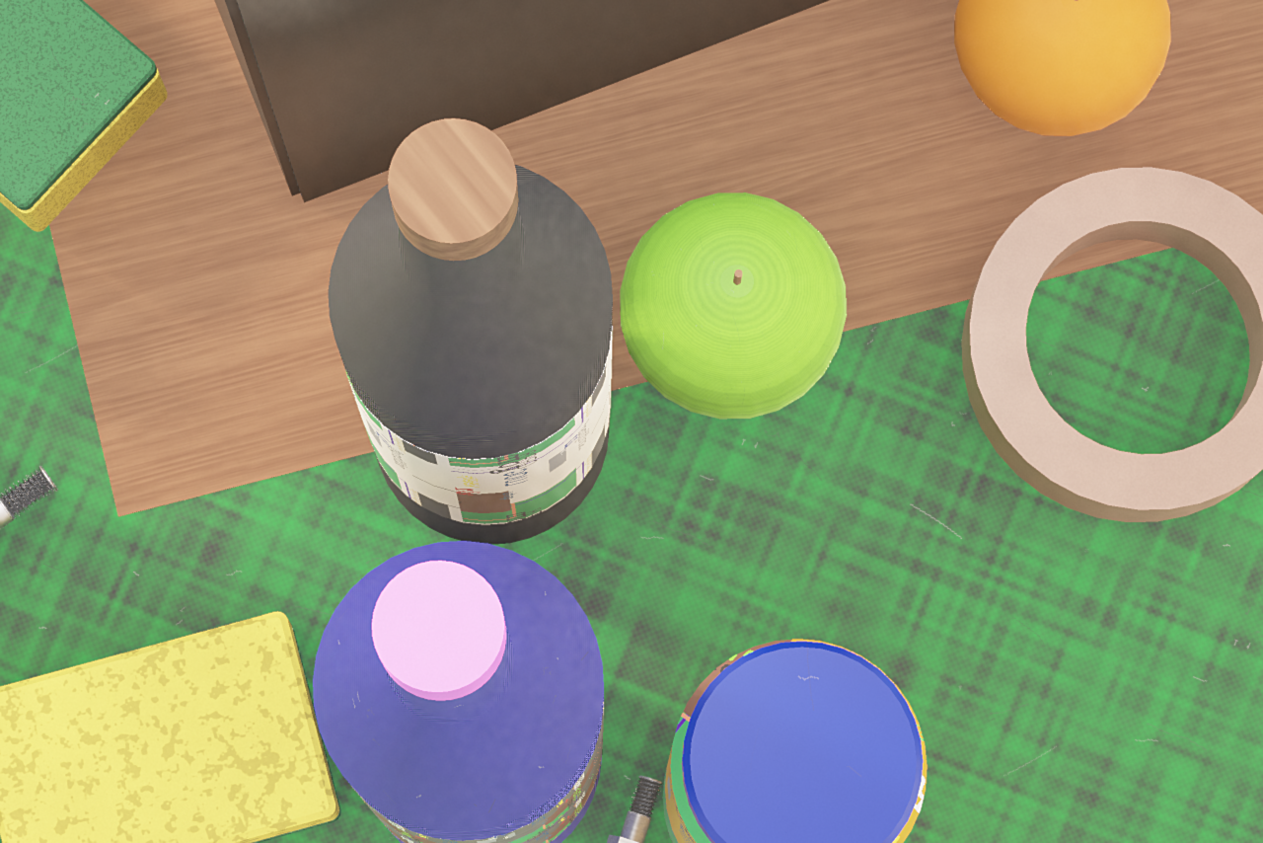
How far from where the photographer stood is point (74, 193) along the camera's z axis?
3.522 feet

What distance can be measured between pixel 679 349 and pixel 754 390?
0.027m

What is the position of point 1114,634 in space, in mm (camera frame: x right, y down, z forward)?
(154, 68, 1055)

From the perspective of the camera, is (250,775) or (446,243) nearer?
(446,243)

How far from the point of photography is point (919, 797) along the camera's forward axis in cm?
93.0

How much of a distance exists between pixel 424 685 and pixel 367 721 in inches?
3.42

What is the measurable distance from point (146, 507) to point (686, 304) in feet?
0.623

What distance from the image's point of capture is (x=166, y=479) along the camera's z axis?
106.0 centimetres

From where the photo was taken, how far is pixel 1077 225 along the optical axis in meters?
1.055

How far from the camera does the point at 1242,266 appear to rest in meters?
1.053

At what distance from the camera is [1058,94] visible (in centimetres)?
103.5

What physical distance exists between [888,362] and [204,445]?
0.222m

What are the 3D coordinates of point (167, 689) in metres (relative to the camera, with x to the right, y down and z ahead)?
(-0.144, 0.083, 1.023)

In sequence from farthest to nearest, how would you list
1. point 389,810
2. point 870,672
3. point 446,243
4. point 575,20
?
point 575,20, point 870,672, point 389,810, point 446,243

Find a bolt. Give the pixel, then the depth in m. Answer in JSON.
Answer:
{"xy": [638, 812], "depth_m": 1.033}

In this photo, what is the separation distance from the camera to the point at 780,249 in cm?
101.3

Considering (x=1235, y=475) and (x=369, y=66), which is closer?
(x=369, y=66)

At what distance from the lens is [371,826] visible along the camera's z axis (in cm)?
104.0
